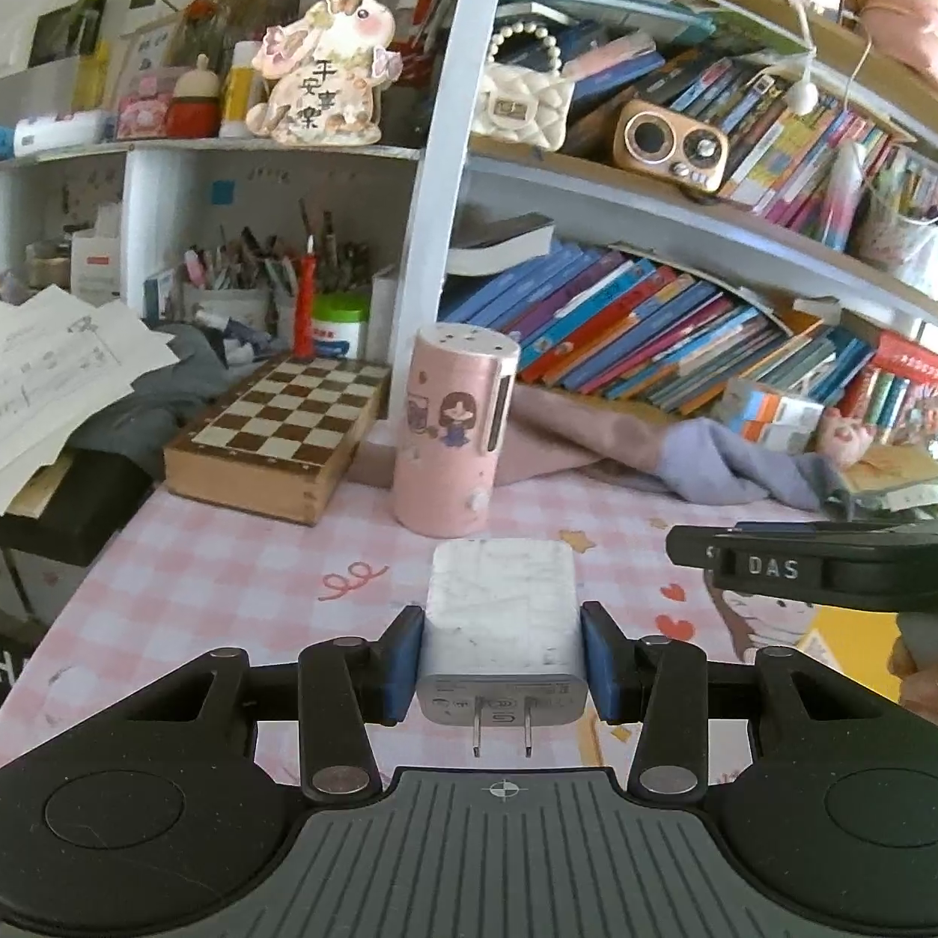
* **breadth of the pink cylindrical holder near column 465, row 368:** 7.9 cm
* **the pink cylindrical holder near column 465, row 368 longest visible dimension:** 17.6 cm
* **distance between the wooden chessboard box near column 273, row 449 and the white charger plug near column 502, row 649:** 38.5 cm
